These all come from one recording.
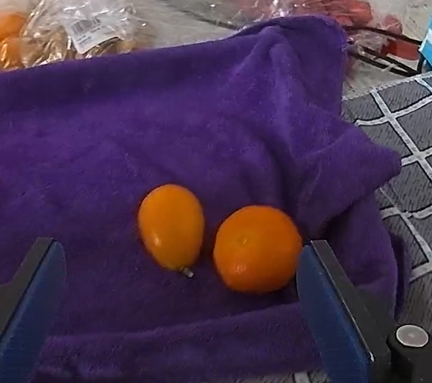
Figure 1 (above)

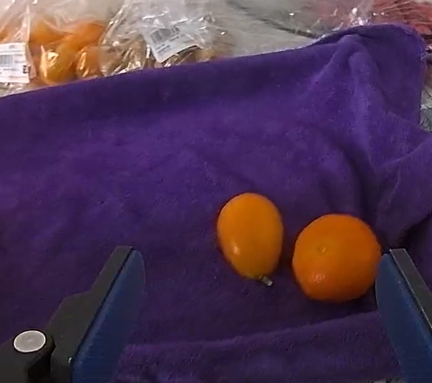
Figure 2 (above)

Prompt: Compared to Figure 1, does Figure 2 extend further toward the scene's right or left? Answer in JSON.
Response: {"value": "left"}

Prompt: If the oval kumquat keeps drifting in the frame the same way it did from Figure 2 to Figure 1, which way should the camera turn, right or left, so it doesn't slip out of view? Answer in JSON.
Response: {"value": "left"}

